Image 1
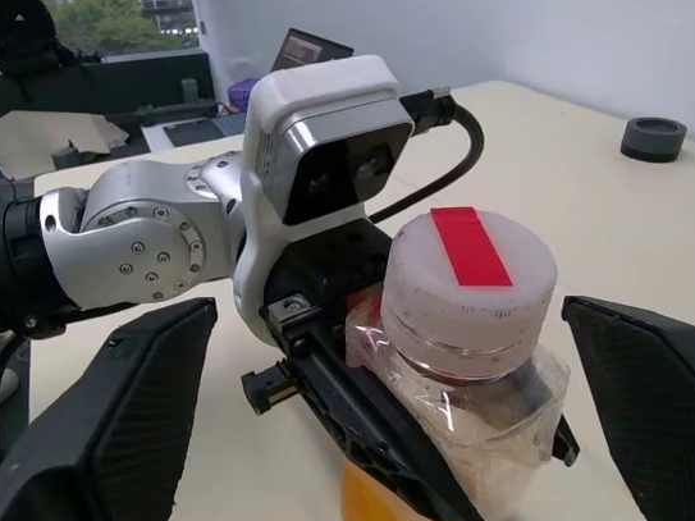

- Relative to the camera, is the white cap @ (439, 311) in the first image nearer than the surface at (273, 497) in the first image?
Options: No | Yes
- Yes
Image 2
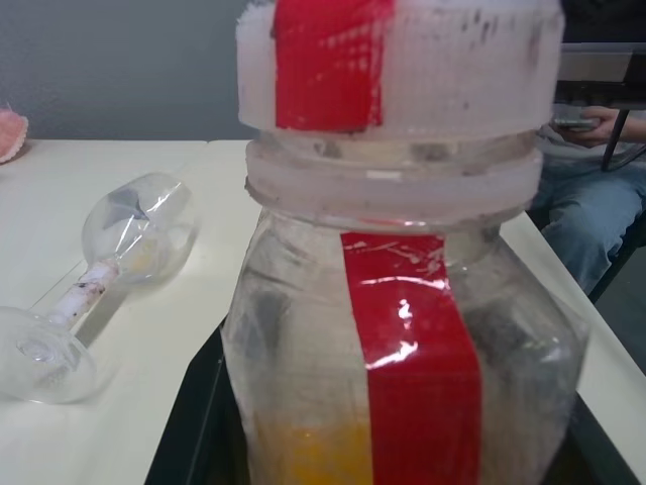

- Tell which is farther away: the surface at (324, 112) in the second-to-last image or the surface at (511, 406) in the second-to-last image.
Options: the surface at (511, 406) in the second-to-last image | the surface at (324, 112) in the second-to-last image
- the surface at (324, 112) in the second-to-last image
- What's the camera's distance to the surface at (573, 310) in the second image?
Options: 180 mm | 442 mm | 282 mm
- 282 mm
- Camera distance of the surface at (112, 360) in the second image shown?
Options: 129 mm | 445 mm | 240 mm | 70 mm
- 240 mm
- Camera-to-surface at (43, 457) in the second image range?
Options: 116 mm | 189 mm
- 189 mm
